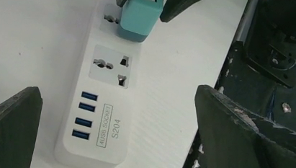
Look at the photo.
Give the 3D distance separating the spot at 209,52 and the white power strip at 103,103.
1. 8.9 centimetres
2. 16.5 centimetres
2
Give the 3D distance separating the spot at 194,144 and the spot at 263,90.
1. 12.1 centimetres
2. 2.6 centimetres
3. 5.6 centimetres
1
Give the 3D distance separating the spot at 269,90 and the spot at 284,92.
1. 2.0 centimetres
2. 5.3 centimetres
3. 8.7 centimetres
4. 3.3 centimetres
1
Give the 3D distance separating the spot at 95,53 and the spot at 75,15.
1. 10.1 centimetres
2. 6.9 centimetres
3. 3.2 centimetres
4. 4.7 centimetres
2
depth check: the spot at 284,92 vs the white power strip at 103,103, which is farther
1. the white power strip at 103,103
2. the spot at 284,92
2
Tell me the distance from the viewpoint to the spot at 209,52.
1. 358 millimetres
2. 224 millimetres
1
